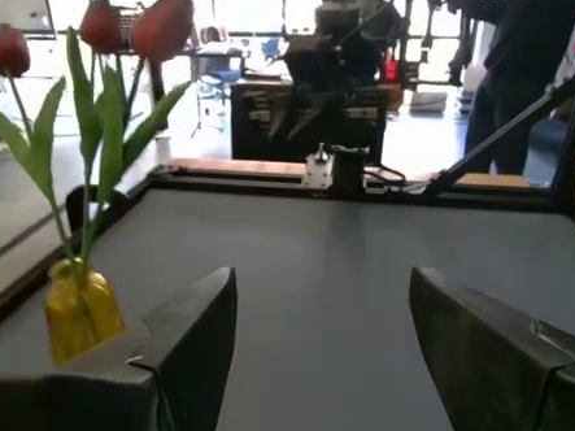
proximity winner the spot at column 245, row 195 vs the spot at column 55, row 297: The spot at column 55, row 297
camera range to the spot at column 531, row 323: 7.3 centimeters
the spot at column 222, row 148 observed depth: 340.7 centimeters
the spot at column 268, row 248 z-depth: 59.4 centimeters
